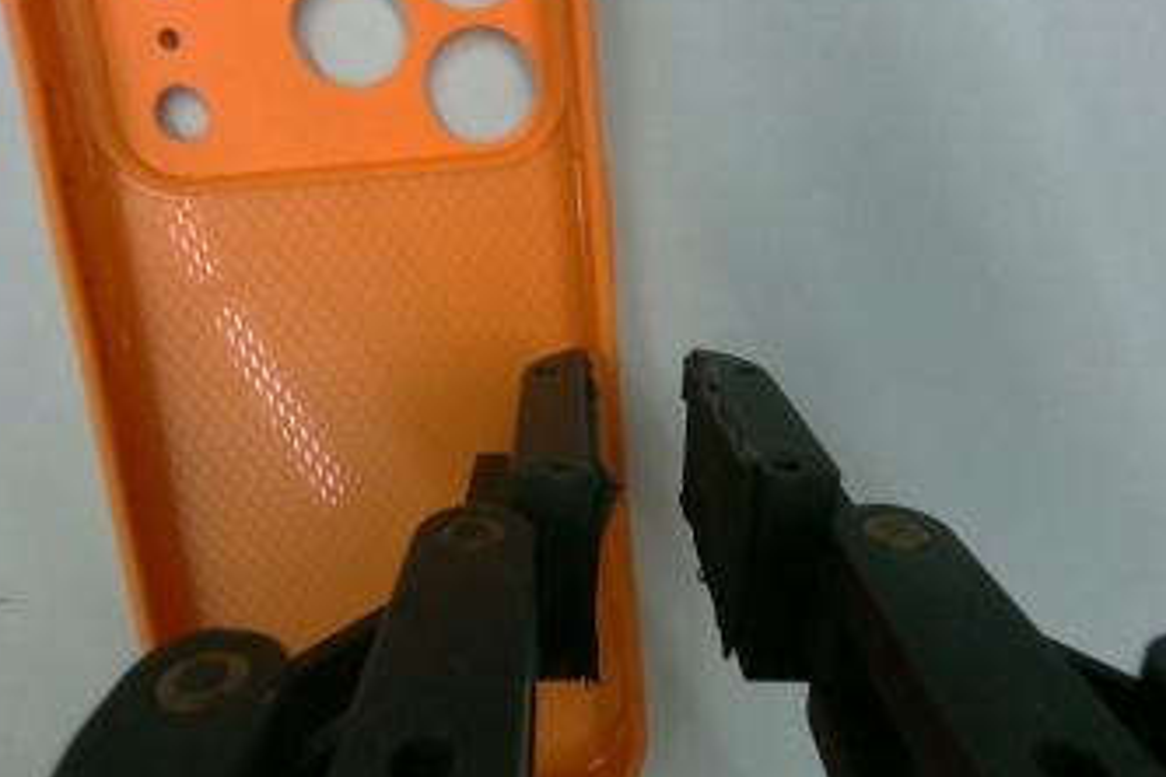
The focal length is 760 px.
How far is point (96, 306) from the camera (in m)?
0.111
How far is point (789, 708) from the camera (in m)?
0.137
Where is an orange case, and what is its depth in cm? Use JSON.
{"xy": [330, 264], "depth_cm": 11.5}
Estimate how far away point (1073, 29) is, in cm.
12.3
